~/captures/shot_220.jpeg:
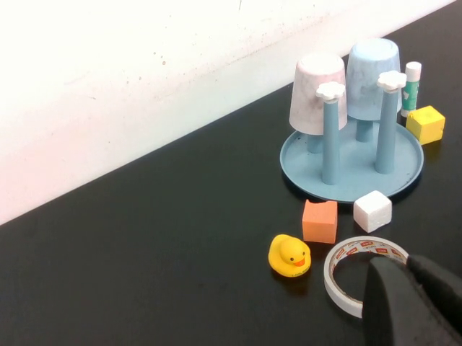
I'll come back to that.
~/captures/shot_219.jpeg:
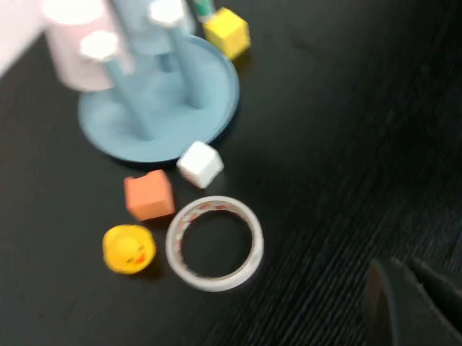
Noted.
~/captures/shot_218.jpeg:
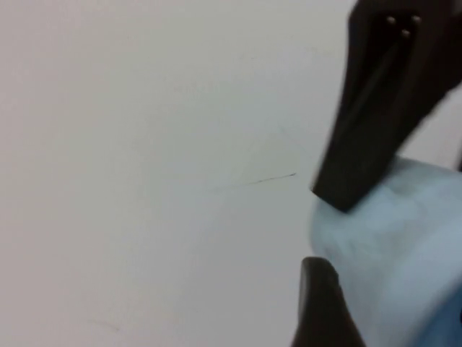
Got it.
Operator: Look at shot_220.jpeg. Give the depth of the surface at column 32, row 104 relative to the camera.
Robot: Roughly 55.6 centimeters from the viewpoint.
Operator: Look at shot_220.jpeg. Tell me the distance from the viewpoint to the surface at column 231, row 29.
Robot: Approximately 67.1 centimeters.
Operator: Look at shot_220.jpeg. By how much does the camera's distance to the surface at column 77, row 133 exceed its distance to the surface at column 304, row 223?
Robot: That's about 11.0 centimeters.
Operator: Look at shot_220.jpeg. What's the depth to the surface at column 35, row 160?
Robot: The surface at column 35, row 160 sits about 59.4 centimeters away.
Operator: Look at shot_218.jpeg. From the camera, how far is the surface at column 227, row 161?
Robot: 32.1 centimeters.
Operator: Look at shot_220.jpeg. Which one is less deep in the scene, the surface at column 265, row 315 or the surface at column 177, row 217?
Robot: That's the surface at column 265, row 315.
